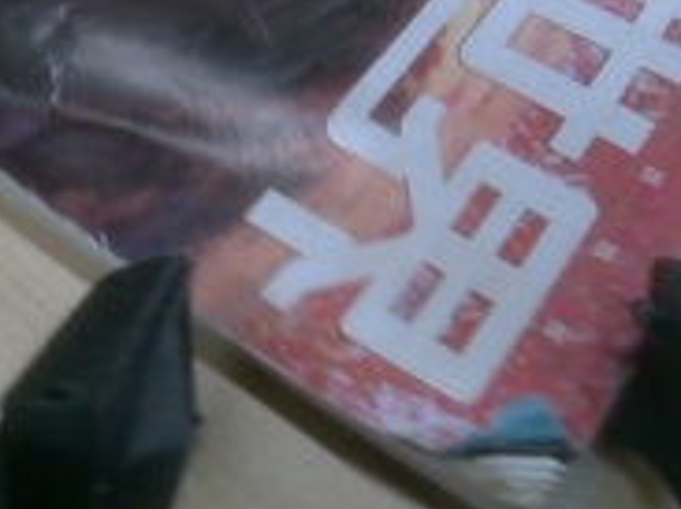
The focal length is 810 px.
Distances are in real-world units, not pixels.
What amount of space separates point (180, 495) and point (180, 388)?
2.6cm

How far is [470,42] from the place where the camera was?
0.13 meters

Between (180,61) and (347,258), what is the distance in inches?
1.68

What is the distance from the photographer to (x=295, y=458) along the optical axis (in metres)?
0.10

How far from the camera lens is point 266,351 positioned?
4.18 inches

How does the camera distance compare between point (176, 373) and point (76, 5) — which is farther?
point (76, 5)

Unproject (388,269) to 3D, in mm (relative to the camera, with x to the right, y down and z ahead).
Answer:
(7, 2, 111)

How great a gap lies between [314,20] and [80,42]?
0.123ft

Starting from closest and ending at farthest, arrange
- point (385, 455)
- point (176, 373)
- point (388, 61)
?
point (176, 373) → point (385, 455) → point (388, 61)

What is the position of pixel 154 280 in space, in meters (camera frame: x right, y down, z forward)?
(-0.019, 0.003, 0.084)

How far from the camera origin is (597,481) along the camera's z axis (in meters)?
0.10

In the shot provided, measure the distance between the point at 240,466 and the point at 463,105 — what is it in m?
0.06

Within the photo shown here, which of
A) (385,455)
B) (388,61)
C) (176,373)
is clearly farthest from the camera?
(388,61)

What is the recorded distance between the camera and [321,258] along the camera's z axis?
0.366ft

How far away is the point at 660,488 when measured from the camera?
10.3cm

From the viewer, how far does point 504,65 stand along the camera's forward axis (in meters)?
0.12

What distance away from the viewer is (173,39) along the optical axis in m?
0.13

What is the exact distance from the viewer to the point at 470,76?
0.408ft

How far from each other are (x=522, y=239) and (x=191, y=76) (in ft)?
0.18

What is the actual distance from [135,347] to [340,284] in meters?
0.04

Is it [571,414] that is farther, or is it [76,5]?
[76,5]

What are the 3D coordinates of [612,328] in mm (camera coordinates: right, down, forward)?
(31, 8, 91)
